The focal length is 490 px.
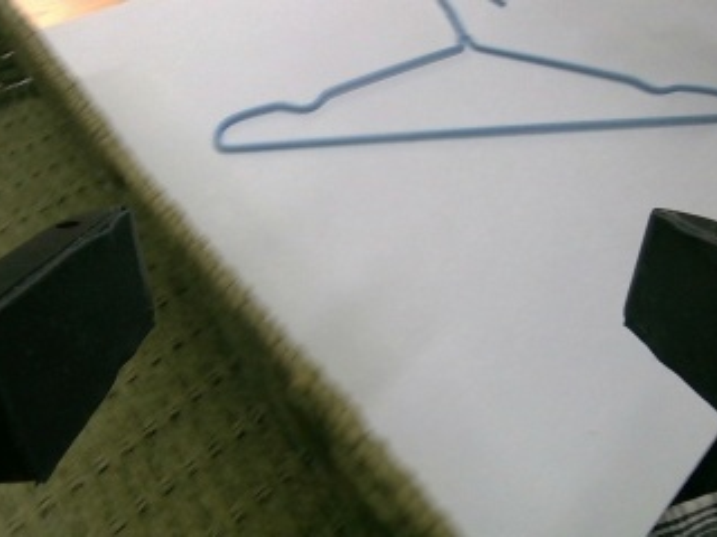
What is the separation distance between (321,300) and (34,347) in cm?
19.1

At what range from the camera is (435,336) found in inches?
9.66

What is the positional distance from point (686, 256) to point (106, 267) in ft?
0.301

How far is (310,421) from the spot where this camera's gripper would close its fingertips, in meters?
0.044

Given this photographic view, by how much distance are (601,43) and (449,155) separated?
0.676ft

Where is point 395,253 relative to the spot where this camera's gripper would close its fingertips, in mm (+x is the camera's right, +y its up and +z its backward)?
(15, 4, -165)

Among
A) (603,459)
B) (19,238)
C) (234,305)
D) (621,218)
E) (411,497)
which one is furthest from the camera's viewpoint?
(621,218)

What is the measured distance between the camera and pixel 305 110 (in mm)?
335

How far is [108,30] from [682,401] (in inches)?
17.88

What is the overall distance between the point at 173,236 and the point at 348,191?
0.176 metres

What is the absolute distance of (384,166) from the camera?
0.311 meters

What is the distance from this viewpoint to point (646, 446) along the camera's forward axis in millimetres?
221

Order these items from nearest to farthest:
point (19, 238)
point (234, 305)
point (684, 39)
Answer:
point (234, 305) < point (19, 238) < point (684, 39)

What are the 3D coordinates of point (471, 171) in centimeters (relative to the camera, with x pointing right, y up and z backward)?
(7.3, 6.3, -31.4)

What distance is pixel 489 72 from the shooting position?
0.374 meters

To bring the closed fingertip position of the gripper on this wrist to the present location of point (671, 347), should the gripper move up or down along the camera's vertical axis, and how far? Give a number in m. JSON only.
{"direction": "down", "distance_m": 0.018}

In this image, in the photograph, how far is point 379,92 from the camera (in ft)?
1.155

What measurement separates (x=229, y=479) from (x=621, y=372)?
0.632 feet

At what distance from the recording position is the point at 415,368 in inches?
9.24

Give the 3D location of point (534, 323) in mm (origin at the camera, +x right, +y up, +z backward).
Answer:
(92, -29, -254)

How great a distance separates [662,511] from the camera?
8.12 inches

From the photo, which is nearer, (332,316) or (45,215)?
(332,316)

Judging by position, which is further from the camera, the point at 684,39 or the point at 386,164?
the point at 684,39

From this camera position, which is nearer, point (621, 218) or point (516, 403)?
point (516, 403)

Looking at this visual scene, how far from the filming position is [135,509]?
19.3 cm

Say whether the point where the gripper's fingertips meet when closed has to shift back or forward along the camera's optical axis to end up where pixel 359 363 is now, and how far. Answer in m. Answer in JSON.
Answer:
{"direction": "forward", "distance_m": 0.127}

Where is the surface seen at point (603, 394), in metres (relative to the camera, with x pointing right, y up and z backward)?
(0.119, -0.061, -0.234)
